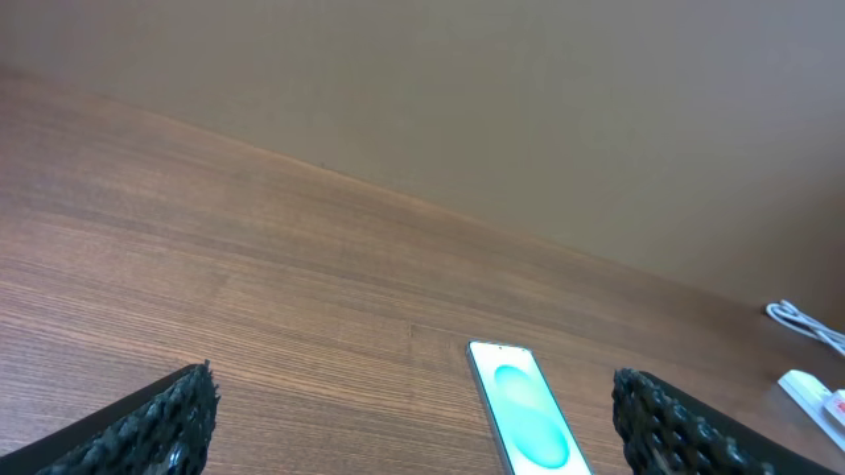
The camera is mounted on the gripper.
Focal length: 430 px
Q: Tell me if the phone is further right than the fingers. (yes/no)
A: yes
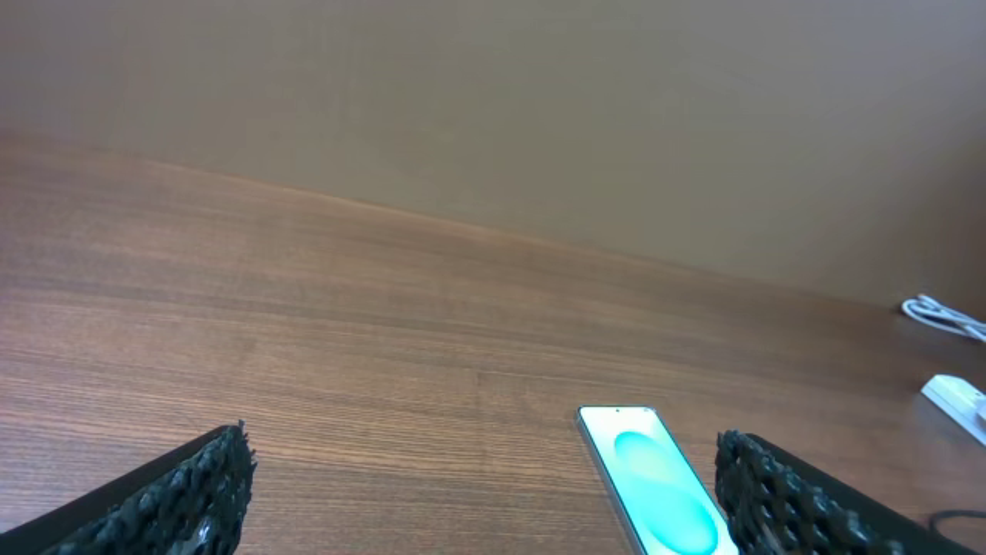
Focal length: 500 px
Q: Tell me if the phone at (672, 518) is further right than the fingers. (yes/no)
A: yes
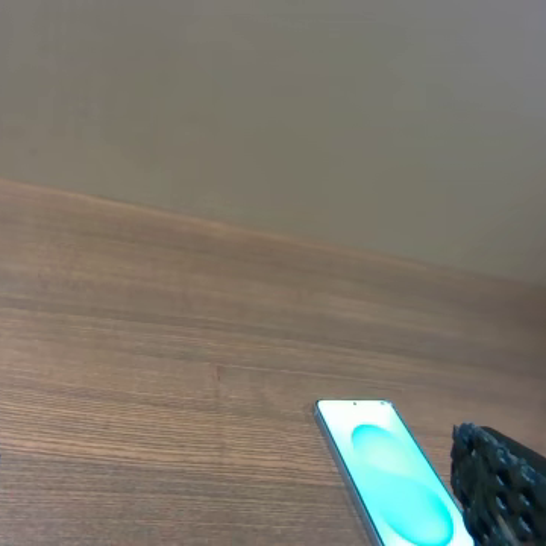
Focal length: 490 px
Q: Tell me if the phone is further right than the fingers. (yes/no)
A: yes
